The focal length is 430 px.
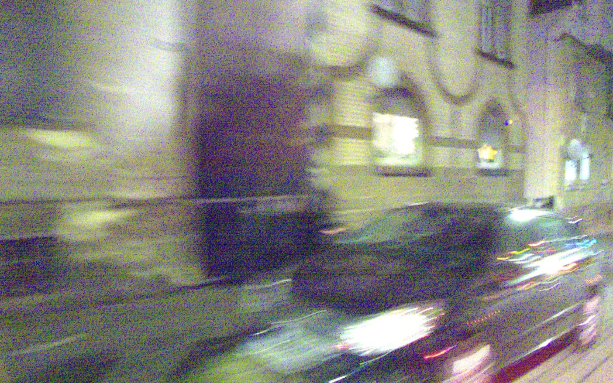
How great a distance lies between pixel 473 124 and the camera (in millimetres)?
11515

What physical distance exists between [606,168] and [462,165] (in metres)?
13.2

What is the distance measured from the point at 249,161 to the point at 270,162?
705 mm

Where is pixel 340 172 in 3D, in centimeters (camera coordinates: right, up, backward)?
(60, 34, -797)

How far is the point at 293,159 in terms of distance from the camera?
8.45 m

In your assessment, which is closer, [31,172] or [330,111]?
[31,172]

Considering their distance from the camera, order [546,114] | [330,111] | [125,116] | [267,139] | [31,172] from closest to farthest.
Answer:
1. [31,172]
2. [125,116]
3. [330,111]
4. [267,139]
5. [546,114]

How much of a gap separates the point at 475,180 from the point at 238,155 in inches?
246

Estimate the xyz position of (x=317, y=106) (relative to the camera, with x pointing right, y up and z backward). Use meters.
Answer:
(0.18, 1.47, -7.84)

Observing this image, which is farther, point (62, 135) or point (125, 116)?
point (125, 116)

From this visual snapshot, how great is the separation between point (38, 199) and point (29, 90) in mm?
1173

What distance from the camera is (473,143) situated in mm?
11542

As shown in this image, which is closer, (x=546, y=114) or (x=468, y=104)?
(x=468, y=104)

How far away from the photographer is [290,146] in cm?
849

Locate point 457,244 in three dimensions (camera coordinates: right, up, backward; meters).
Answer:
(1.56, -0.53, -4.64)

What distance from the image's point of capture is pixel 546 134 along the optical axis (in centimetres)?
1645

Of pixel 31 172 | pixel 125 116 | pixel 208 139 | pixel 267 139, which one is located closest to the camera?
pixel 31 172

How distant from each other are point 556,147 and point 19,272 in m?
17.0

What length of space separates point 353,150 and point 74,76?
195 inches

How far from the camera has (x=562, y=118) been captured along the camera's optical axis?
52.8 feet

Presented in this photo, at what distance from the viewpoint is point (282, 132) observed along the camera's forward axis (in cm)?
862

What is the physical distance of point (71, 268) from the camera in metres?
4.70

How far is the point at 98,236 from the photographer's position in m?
4.89
